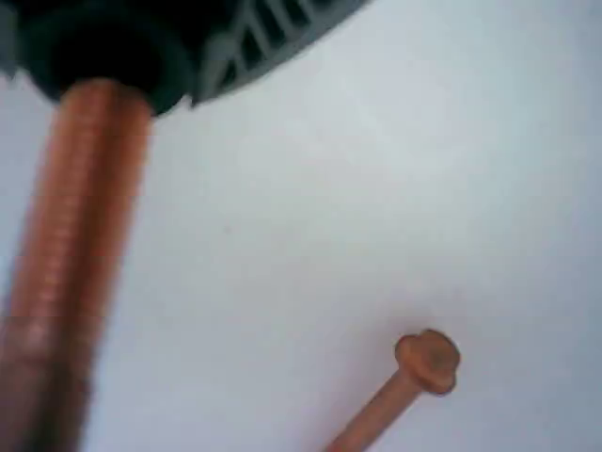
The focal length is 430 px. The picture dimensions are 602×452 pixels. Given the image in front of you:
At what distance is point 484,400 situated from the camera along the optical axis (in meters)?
0.20

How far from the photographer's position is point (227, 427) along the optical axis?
197mm

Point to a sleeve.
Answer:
(89, 56)

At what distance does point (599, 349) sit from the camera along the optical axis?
20.6 cm

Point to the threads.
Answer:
[75,264]

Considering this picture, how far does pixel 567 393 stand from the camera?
0.20 meters

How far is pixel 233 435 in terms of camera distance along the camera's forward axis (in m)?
0.19

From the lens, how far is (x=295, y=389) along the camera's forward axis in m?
0.20

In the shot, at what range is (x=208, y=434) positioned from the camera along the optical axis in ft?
0.64
